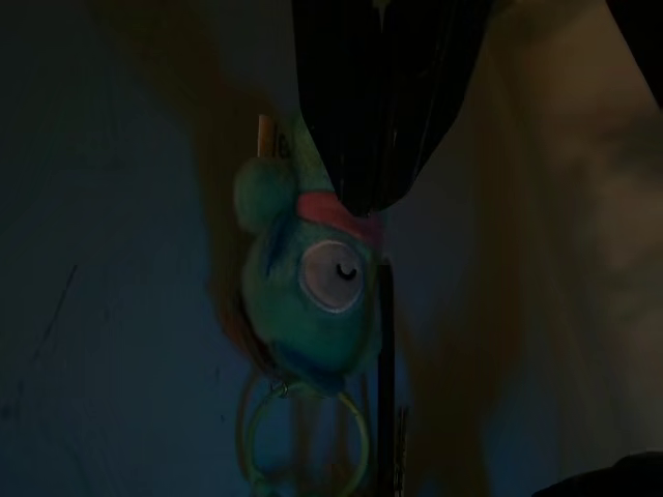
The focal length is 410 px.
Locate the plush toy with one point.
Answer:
(310, 281)

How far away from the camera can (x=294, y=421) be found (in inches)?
6.70

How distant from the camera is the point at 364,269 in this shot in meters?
0.15
